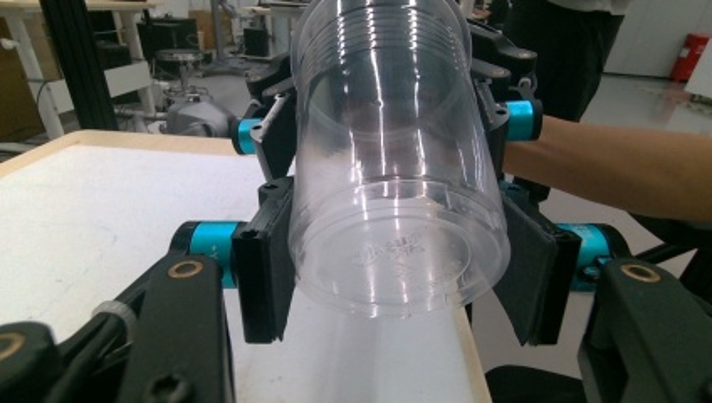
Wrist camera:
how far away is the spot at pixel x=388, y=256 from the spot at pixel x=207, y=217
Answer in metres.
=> 0.338 m.
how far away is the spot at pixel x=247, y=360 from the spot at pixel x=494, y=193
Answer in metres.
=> 0.211 m.
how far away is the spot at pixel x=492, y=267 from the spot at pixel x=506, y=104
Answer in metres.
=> 0.080 m.
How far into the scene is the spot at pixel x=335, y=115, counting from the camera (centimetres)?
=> 9.6 cm.
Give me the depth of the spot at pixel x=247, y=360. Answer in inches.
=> 9.4 in.
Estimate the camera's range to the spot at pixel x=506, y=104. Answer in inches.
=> 5.6 in.
